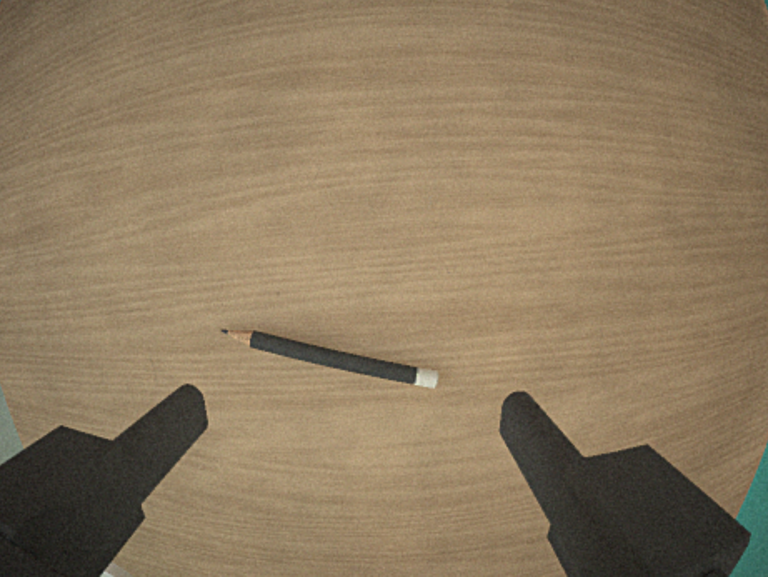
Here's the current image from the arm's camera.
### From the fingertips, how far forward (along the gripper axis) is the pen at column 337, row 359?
11.4 cm

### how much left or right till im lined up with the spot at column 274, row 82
left 5.7 cm

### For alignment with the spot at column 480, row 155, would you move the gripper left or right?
right

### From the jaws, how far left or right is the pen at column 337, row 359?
left 1.8 cm

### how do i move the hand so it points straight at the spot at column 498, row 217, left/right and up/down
right 7.7 cm, up 6.0 cm

